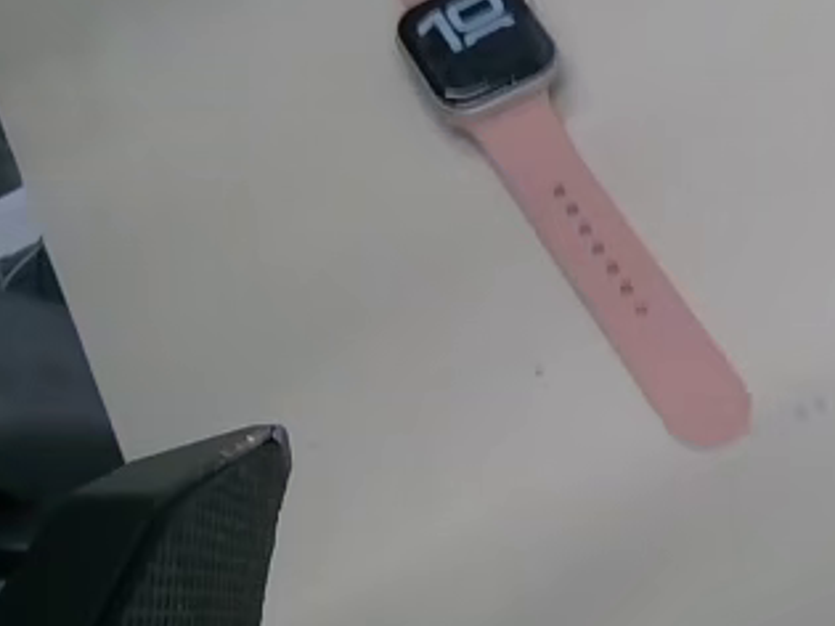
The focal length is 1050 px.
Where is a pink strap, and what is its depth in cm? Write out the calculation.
Position in the image: (637, 309)
Endpoints: (582, 295), (647, 249)
Span in the image = sqrt((647 - 582)^2 + (295 - 249)^2) = 80 px
True span ≈ 1.9 cm
Depth = focal length * true span / span in the image = 1050 * 1.9 / 80 = 24.9 cm
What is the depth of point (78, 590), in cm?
6.6
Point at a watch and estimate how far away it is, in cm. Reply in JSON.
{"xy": [478, 51], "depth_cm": 26.5}
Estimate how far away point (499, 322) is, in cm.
24.3
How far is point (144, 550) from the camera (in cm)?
7.0
